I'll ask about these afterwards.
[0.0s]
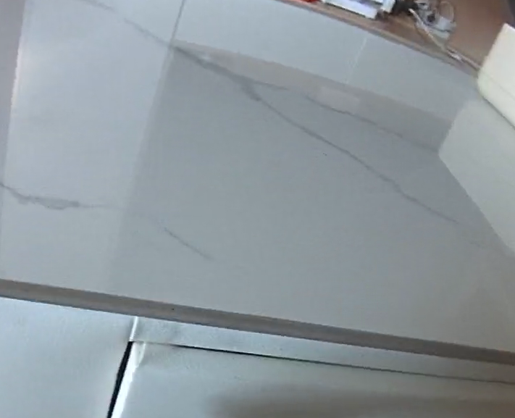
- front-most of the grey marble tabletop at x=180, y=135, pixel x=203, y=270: pixel x=203, y=270
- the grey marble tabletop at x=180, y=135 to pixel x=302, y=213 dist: 5.7 centimetres
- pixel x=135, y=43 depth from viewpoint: 28.7 centimetres
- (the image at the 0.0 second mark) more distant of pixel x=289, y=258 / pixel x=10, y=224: pixel x=289, y=258
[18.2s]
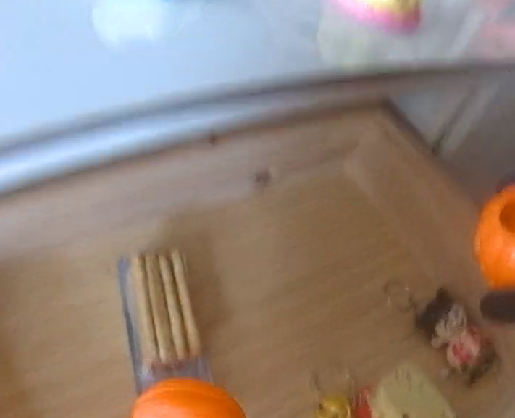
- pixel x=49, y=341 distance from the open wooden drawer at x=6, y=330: 2.4 centimetres
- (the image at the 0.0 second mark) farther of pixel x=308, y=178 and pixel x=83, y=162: pixel x=308, y=178
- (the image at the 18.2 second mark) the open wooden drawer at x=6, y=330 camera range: 26.0 centimetres
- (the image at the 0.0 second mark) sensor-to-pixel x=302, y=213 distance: 19.6 centimetres
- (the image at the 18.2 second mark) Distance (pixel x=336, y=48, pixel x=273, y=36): 2.7 centimetres
